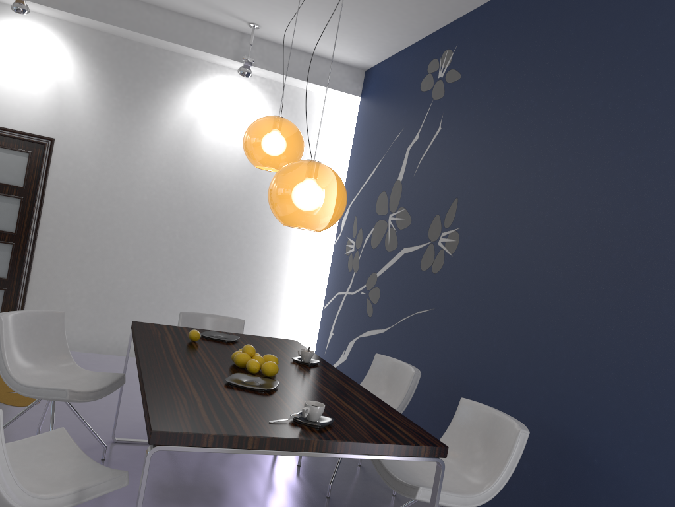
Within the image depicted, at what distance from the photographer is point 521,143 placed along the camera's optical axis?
3.72m

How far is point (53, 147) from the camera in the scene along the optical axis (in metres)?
5.72

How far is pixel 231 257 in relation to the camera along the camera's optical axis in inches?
253

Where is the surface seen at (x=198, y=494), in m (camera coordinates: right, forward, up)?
(-0.77, 3.24, -1.33)

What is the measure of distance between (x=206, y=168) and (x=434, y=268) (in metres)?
2.98

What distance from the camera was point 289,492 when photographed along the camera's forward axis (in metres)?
3.48

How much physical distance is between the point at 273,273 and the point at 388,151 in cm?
198

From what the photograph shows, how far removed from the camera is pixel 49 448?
2.32 metres

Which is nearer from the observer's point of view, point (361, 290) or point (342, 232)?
point (361, 290)

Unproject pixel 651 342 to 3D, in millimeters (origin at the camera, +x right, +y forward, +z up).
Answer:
(1410, 2624, -401)

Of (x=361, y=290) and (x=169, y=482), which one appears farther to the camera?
(x=361, y=290)

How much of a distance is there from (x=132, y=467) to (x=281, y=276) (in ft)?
11.1

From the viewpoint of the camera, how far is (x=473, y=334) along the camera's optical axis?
152 inches

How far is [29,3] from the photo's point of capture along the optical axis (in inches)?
211

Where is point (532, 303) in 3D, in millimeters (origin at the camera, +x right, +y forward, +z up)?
(1129, 3387, -288)

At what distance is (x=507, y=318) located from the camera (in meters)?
3.56

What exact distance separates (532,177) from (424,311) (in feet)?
4.58

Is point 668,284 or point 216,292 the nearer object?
point 668,284

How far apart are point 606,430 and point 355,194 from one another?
3864mm

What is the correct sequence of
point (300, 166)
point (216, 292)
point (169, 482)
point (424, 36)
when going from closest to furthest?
point (300, 166), point (169, 482), point (424, 36), point (216, 292)

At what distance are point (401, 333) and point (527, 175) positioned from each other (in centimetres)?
174

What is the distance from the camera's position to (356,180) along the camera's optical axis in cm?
621

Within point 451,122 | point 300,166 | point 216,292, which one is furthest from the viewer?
point 216,292
